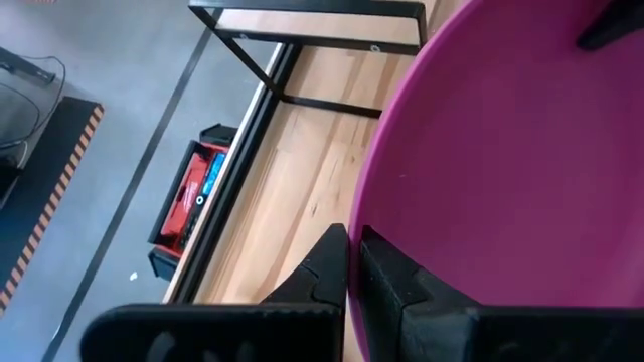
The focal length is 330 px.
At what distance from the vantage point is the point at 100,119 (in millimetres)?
2004

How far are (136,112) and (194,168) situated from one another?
45.82 inches

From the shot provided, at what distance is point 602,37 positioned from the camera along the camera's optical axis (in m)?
0.12

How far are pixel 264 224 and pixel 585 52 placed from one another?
1.100ft

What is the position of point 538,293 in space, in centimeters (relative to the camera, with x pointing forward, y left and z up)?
(14.3, -9.5, -4.8)

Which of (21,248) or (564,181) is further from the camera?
(21,248)

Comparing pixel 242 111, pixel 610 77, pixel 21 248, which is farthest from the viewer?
pixel 21 248

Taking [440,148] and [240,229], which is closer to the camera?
[440,148]

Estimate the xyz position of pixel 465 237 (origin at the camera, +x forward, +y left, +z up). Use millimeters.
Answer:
(129, -56, -21)

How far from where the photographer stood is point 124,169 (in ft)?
5.92

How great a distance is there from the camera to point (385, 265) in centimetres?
7.5

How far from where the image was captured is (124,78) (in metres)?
2.04

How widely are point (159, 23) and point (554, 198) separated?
2489 millimetres

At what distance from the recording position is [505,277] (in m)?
0.14

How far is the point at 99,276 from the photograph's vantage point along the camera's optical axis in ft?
5.41

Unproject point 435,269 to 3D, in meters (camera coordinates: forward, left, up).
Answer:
(0.125, -0.043, -0.033)

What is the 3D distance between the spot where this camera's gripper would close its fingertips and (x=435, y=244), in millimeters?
36

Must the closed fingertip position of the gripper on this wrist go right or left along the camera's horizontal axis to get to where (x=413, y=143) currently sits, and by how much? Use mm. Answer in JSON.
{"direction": "right", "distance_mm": 20}

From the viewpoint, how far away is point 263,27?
0.28m

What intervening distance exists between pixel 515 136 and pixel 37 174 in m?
2.65

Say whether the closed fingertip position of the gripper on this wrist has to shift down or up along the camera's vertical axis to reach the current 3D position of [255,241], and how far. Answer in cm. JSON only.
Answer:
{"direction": "down", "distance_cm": 5.0}

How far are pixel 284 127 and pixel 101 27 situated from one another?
8.702ft

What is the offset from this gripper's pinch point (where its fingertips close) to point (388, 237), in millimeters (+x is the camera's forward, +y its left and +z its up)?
(5, -13, 0)

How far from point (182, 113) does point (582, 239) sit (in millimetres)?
1893

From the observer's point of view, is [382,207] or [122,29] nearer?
[382,207]

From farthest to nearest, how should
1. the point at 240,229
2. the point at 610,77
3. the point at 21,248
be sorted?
1. the point at 21,248
2. the point at 240,229
3. the point at 610,77

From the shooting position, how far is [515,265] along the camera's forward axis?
0.14 metres
